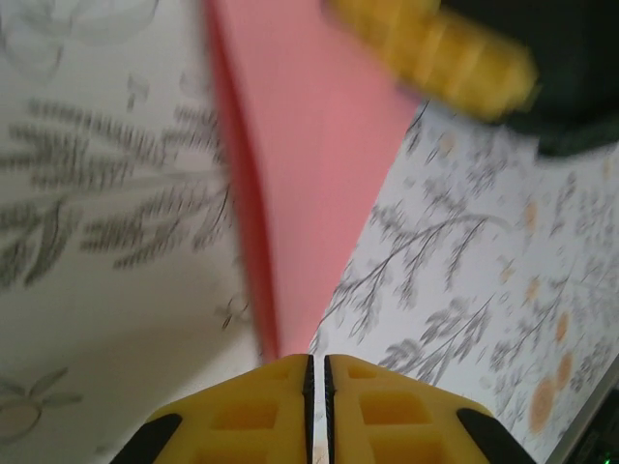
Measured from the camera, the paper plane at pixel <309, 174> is 11.6 cm away.
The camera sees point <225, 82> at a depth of 9.6 cm.
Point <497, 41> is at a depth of 8.6 cm.
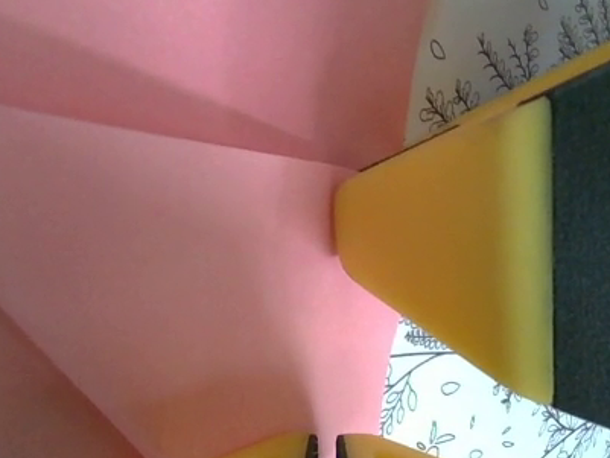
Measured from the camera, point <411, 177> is 7.8 cm away.
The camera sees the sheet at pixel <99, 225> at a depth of 7.4 cm.
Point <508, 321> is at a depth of 6.8 cm.
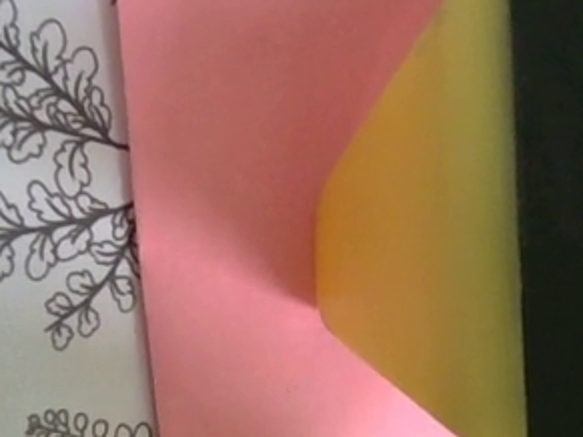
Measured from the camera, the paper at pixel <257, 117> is 9.1 cm away.
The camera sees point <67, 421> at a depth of 7.6 cm.
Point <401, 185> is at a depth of 6.7 cm.
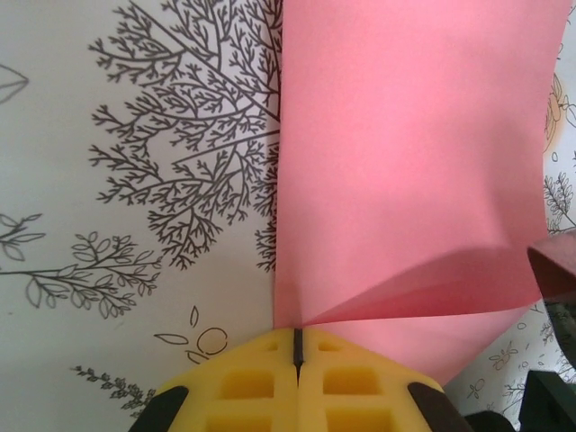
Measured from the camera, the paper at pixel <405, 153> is 9.4 cm away.
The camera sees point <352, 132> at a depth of 8.5 cm.
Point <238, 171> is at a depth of 7.7 cm.
